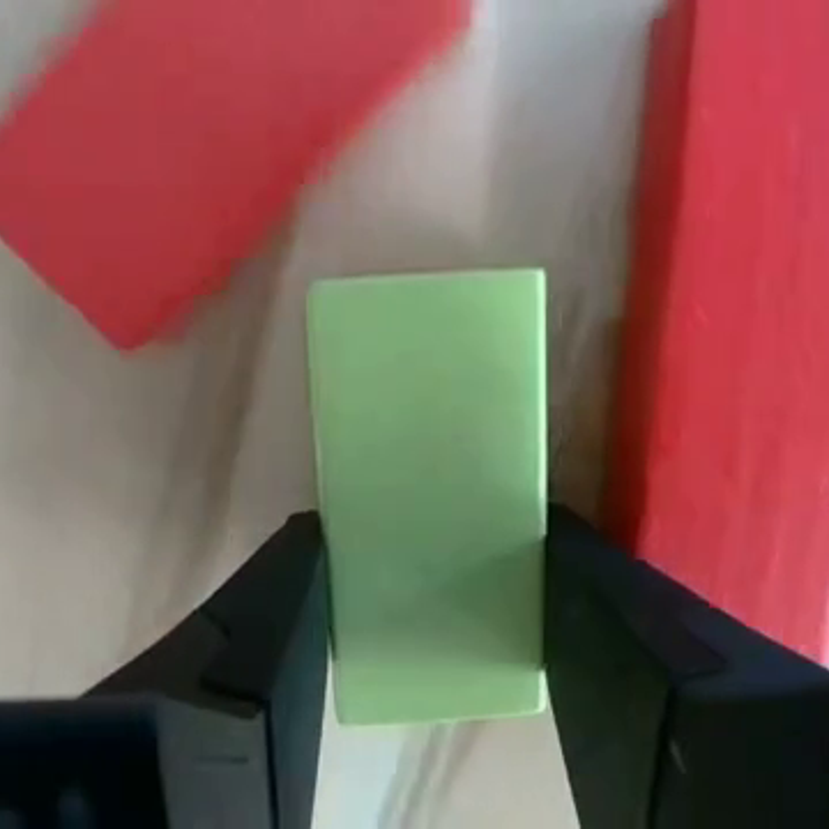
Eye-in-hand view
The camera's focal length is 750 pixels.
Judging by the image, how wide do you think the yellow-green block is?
1.1 inches

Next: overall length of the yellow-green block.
2.2 inches

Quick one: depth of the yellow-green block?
3.4 inches

